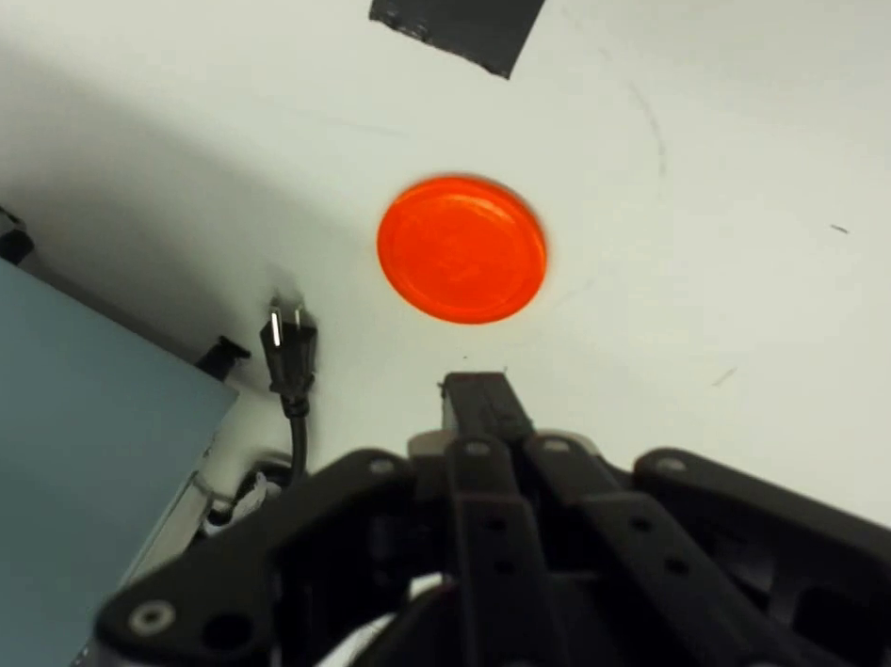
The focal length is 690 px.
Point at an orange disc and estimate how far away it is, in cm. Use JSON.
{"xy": [462, 250], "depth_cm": 27.2}
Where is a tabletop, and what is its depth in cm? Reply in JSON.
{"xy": [738, 262], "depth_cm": 24.0}
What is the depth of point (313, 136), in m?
0.263
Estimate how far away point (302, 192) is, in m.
0.282
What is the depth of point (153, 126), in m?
0.285
